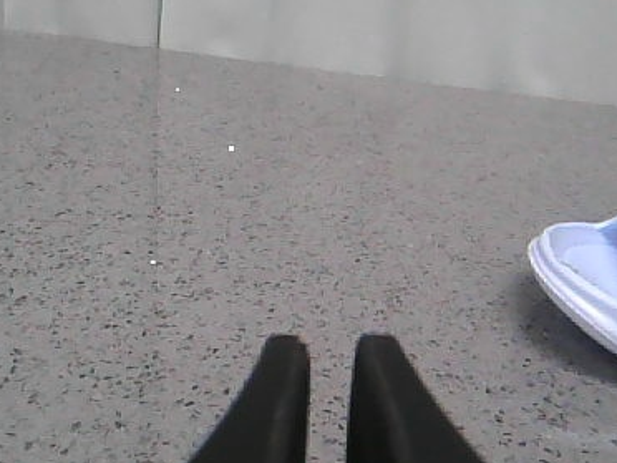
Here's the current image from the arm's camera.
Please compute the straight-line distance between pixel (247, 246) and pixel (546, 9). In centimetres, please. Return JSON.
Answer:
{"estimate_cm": 36.1}
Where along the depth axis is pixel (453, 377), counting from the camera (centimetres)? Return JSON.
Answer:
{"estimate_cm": 28.6}
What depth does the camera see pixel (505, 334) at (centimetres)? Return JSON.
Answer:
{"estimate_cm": 31.4}
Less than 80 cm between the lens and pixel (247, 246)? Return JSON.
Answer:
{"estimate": true}
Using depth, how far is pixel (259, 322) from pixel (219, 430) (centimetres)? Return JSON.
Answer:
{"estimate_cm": 21.5}
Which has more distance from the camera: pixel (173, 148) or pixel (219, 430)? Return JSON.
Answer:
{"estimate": "pixel (173, 148)"}
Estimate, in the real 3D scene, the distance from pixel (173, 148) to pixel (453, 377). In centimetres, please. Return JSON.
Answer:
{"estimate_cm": 22.4}
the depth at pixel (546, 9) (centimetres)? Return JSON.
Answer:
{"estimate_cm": 59.8}
